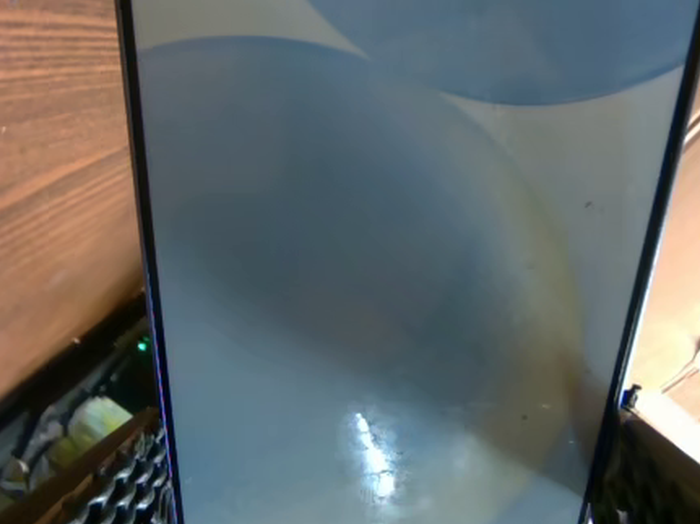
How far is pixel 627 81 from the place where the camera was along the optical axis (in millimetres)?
68

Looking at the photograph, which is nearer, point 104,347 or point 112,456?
point 112,456

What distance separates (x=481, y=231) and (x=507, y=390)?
0.029 metres

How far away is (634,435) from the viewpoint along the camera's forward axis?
77mm

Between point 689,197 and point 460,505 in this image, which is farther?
point 689,197

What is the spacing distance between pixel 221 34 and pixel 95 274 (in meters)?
0.327

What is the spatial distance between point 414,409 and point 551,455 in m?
0.025

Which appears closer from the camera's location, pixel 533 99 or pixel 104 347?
pixel 533 99

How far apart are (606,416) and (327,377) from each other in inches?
1.85

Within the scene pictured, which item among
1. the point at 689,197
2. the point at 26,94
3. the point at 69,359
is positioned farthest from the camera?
the point at 689,197

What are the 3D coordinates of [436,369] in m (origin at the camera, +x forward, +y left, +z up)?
(0.088, -0.014, -0.018)

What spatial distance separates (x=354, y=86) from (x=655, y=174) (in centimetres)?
4.4

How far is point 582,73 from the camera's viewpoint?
69 mm

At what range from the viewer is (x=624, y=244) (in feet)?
0.253

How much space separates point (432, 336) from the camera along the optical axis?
8.6cm

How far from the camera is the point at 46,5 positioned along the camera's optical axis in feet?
0.556

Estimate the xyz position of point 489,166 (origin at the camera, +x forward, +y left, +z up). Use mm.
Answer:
(75, -20, 14)

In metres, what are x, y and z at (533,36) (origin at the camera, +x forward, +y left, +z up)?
(0.068, -0.024, 0.030)

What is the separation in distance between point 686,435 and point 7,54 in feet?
3.771

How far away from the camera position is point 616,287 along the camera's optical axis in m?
0.080

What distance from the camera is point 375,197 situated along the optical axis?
7.8 cm

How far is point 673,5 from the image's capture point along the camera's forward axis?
0.063m

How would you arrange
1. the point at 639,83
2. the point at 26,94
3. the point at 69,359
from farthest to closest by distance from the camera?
the point at 69,359, the point at 26,94, the point at 639,83
